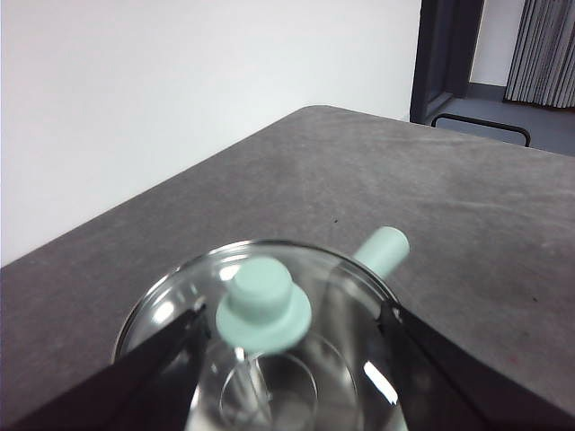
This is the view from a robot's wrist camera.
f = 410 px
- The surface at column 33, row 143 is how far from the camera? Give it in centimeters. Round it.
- 48 centimeters
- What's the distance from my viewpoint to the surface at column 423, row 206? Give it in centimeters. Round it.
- 57 centimeters
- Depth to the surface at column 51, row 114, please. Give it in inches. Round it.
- 19 inches
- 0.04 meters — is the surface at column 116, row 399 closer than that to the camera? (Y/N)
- N
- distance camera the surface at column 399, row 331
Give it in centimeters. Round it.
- 10 centimeters
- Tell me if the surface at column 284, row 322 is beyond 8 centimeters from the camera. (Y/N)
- Y
